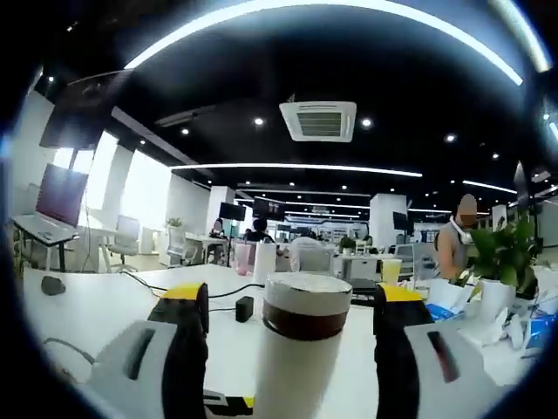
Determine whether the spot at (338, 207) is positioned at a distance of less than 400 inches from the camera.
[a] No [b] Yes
[b] Yes
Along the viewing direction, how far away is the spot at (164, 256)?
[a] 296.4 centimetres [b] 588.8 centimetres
[a] 296.4 centimetres
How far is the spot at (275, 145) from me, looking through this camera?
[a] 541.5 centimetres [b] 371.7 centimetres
[b] 371.7 centimetres
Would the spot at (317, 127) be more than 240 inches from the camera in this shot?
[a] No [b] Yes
[a] No
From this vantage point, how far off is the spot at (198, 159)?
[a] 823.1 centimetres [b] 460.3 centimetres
[b] 460.3 centimetres
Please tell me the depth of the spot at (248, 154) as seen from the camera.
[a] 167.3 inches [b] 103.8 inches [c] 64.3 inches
[a] 167.3 inches
